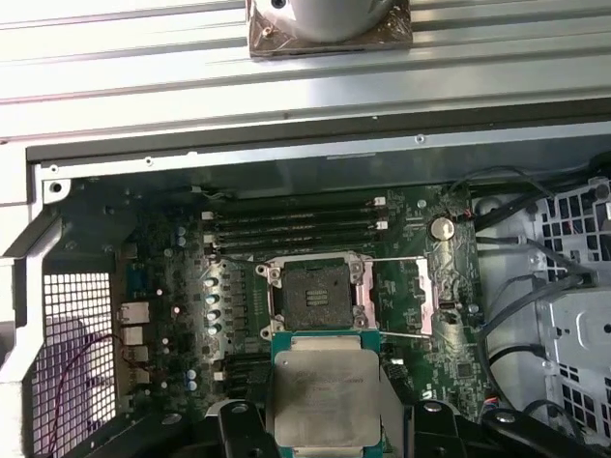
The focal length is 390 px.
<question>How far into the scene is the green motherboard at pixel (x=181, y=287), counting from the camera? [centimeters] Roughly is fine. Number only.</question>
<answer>34</answer>
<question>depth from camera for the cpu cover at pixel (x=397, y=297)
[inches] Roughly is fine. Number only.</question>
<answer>13</answer>
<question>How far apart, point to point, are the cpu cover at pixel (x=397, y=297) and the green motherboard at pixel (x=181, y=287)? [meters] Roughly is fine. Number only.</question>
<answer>0.19</answer>
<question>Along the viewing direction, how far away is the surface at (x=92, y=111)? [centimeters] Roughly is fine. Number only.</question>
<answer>38</answer>
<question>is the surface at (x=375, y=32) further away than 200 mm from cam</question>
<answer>yes</answer>
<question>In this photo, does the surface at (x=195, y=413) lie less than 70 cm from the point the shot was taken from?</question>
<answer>yes</answer>
